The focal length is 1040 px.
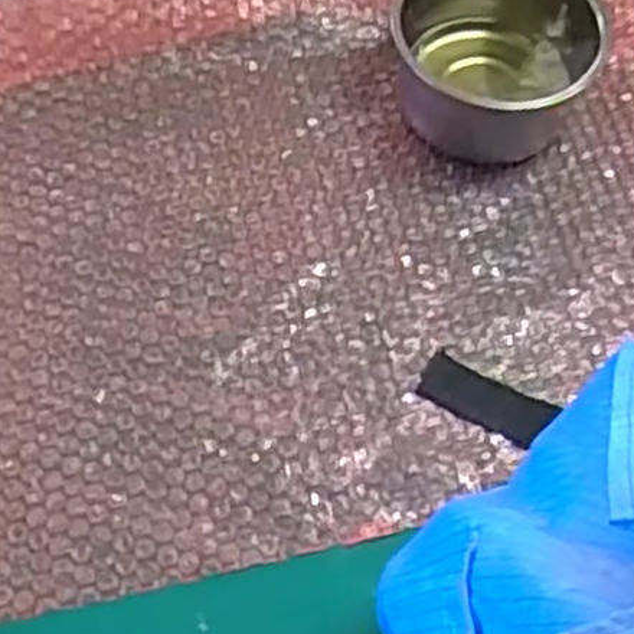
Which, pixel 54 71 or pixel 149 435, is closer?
pixel 149 435

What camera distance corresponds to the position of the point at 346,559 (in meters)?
0.516

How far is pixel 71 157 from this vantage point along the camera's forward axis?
62.7 centimetres

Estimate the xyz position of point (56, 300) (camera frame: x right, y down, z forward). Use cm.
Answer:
(-14.5, -0.9, 58.1)

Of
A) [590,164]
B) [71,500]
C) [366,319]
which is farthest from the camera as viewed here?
[590,164]

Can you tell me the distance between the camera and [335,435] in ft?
1.784

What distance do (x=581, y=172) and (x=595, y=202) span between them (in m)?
0.024

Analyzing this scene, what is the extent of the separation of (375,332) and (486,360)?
64 mm

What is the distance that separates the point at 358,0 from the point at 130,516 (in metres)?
0.366

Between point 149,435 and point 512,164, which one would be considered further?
point 512,164

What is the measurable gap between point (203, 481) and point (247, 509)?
2.6cm

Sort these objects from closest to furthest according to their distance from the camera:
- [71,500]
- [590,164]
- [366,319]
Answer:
[71,500]
[366,319]
[590,164]

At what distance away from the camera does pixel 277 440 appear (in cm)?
54.0

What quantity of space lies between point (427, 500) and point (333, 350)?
0.321ft

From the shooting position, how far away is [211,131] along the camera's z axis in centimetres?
64.0

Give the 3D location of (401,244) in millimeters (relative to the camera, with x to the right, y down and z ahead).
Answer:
(49, -42, 601)

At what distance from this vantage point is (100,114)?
644 mm

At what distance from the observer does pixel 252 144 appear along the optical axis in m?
0.636

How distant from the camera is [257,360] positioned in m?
0.564

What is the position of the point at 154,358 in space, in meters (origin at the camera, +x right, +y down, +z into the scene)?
(-0.088, 0.022, 0.563)

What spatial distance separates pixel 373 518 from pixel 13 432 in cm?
19.1

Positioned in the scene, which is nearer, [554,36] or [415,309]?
[415,309]

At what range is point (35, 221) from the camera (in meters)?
0.603
